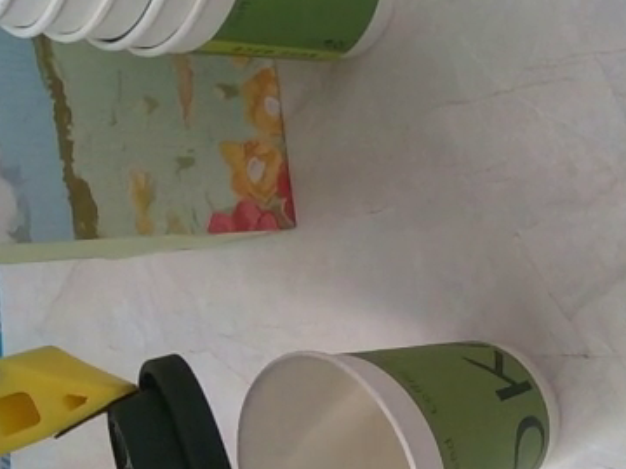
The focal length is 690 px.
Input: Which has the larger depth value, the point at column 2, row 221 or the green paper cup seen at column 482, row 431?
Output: point at column 2, row 221
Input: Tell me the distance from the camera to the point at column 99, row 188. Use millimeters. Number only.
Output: 312
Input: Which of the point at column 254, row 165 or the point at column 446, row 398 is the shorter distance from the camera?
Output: point at column 446, row 398
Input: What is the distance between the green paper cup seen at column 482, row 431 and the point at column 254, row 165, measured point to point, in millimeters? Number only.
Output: 203
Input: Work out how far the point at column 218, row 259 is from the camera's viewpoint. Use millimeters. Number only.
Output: 441
